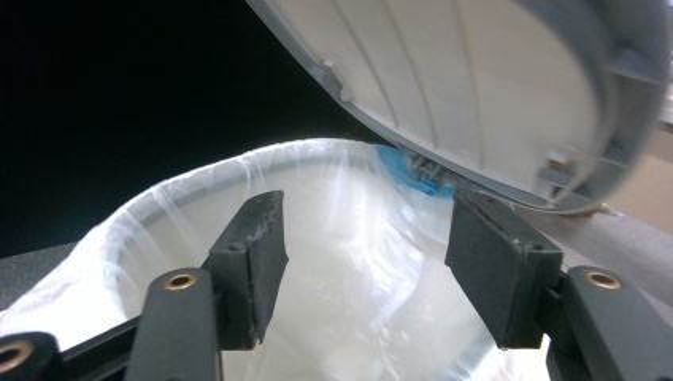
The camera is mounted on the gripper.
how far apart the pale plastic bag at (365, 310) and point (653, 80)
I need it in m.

About 0.253 m.

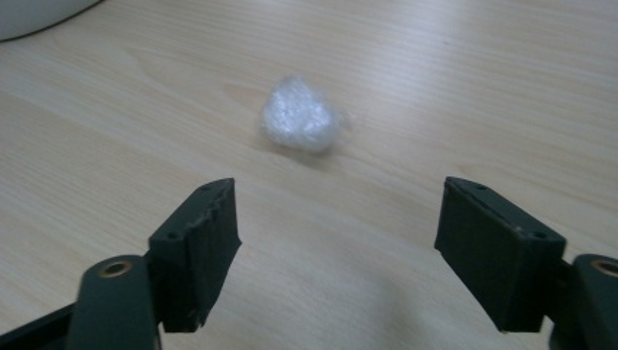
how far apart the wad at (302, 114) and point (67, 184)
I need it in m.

About 0.123 m.

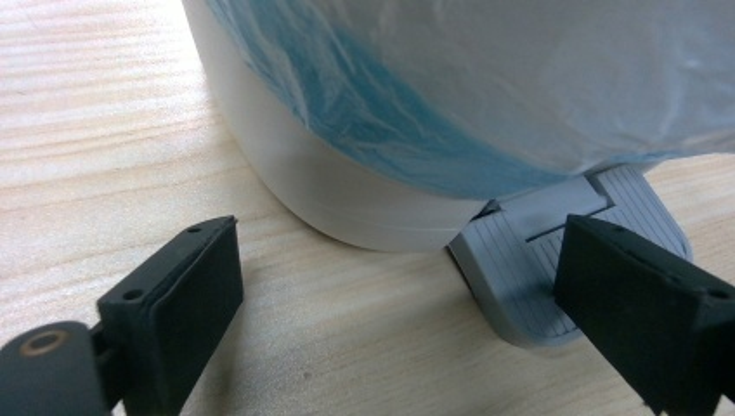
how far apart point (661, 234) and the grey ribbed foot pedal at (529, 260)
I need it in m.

About 0.039 m.

